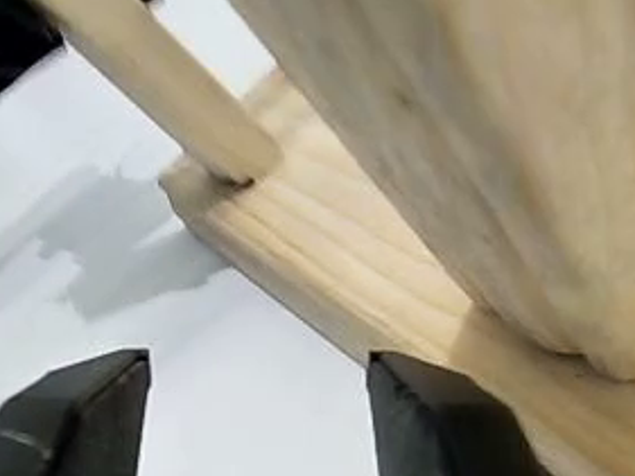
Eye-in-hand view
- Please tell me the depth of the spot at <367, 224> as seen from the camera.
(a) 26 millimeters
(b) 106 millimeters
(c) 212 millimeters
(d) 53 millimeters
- c
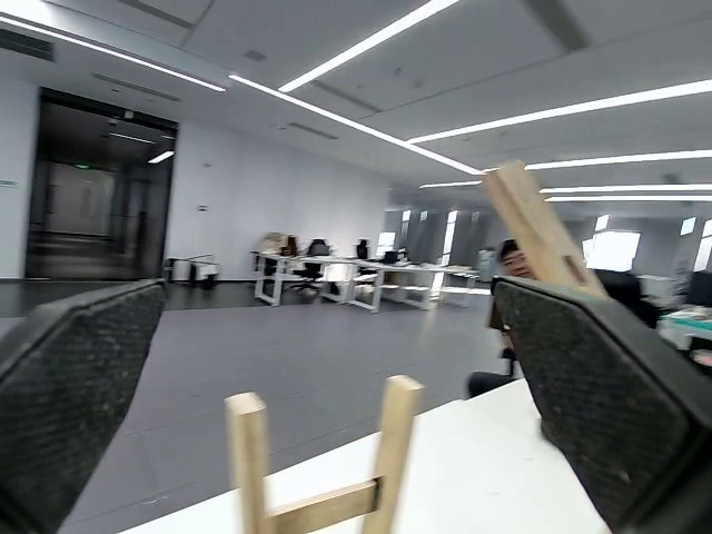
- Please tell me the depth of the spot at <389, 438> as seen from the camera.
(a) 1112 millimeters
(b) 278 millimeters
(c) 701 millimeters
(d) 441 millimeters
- b
